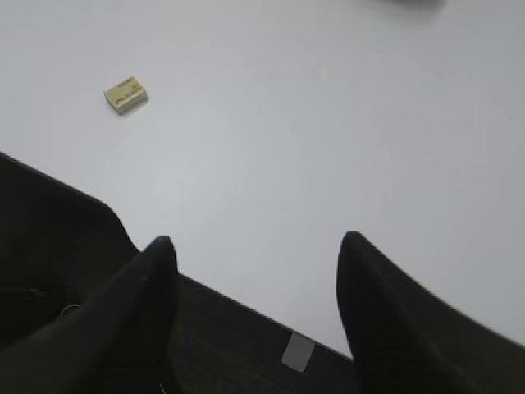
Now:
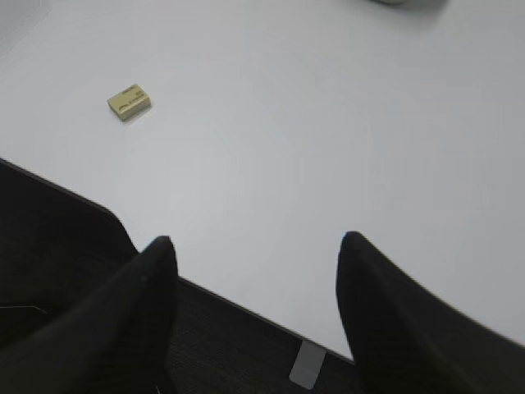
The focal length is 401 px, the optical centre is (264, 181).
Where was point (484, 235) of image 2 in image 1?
[477, 233]
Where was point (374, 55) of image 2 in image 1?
[373, 47]
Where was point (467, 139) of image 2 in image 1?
[464, 136]
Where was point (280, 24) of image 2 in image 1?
[278, 14]
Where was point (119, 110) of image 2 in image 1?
[116, 104]
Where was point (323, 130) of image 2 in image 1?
[321, 126]
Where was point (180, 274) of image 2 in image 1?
[179, 272]
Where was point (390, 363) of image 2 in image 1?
on the gripper
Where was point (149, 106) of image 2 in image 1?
[146, 99]
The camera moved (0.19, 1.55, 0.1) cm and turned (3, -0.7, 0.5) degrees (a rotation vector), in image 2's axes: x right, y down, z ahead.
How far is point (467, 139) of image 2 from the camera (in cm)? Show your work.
Match in image 1: (464, 136)
Lens distortion: small
With the camera's turn undone = (464, 136) rotated by (-3, 0.7, -0.5) degrees = (469, 155)
Disparity in y = 155 - 139 = 16 px
Pixels from centre = 155 - 181 = -26 px
Depth = (focal length * move down - pixels from centre * move ahead) / disparity = (401 * 1.55 - (-26) * 0.1) / 16 = (621.55 - (-2.6)) / 16 = 624.15 / 16 = 39.0 cm
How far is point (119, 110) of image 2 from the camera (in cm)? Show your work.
Match in image 1: (116, 104)
Lens distortion: small
With the camera's turn undone = (116, 104) rotated by (-3, 0.7, -0.5) degrees = (122, 127)
Disparity in y = 127 - 110 = 17 px
Pixels from centre = 127 - 181 = -54 px
Depth = (focal length * move down - pixels from centre * move ahead) / disparity = (401 * 1.55 - (-54) * 0.1) / 17 = (621.55 - (-5.4)) / 17 = 626.95 / 17 = 36.9 cm
